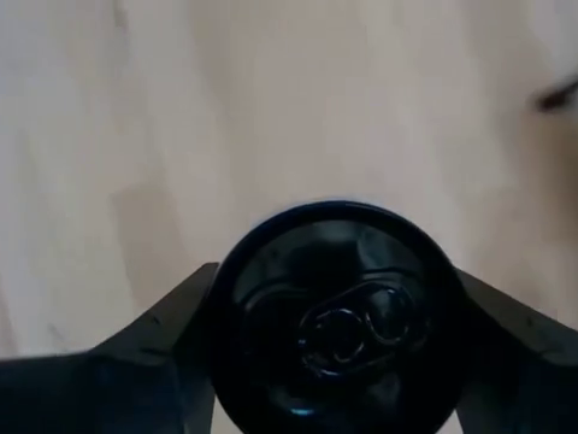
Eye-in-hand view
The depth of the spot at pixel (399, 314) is 8.1 centimeters.
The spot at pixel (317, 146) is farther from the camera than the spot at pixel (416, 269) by 19.1 centimeters.
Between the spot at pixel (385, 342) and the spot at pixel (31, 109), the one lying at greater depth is the spot at pixel (31, 109).
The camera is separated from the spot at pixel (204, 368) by 8.6 centimeters.
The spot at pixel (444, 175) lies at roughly 27.1 centimeters from the camera.
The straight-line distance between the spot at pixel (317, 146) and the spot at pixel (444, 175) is 9.0 centimeters.
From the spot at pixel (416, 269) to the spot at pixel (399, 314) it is 1.0 centimeters.
